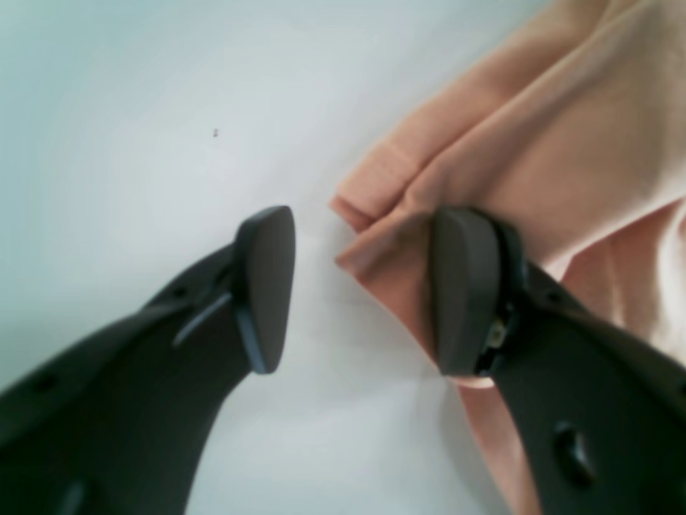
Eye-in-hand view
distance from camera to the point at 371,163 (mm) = 127
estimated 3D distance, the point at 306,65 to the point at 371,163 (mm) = 42
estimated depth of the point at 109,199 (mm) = 161
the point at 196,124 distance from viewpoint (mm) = 148
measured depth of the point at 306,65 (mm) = 134
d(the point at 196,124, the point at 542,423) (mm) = 145
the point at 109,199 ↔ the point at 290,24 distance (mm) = 97
